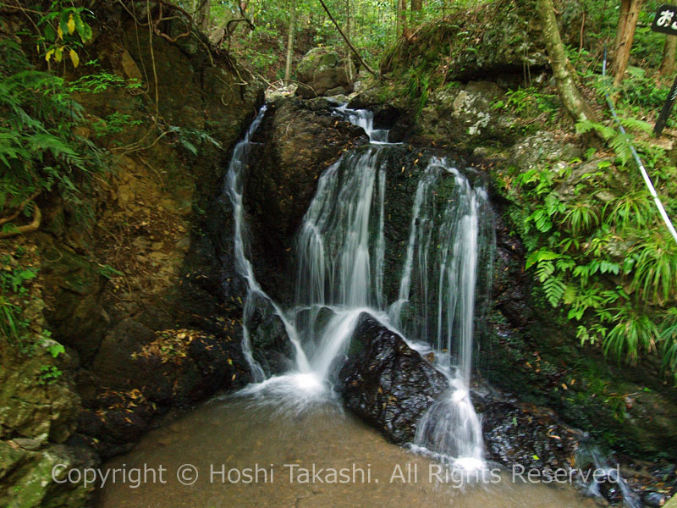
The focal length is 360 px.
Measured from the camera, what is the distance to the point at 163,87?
19.3 feet

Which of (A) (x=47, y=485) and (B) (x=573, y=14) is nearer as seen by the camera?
(A) (x=47, y=485)

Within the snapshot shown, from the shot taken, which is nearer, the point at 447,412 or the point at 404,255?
the point at 447,412

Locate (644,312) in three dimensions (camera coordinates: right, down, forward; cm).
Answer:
(311, 60, 370)

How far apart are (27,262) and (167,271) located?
5.94 feet

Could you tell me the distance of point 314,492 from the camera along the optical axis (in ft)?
11.5

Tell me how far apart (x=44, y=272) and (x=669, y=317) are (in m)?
6.19

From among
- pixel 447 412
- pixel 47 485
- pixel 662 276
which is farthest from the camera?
pixel 447 412

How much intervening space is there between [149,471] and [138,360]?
1.34 meters

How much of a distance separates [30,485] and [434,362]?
4303 millimetres

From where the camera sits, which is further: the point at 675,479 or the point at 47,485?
the point at 675,479

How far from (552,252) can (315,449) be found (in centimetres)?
357

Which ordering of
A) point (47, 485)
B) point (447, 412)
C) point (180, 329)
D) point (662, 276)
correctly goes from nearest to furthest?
point (47, 485)
point (662, 276)
point (447, 412)
point (180, 329)

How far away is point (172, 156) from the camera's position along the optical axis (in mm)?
5699

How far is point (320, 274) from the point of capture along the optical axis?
618 cm

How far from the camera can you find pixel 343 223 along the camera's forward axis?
19.9 ft

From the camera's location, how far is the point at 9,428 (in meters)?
2.96

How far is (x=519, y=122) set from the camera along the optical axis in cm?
565

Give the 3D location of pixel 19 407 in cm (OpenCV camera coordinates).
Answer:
(-268, 129, 307)

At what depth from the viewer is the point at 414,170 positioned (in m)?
5.63

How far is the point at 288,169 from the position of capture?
639 centimetres

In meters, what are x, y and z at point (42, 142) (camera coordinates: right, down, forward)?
(-2.65, -1.00, 3.27)

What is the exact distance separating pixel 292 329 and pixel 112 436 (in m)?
2.82
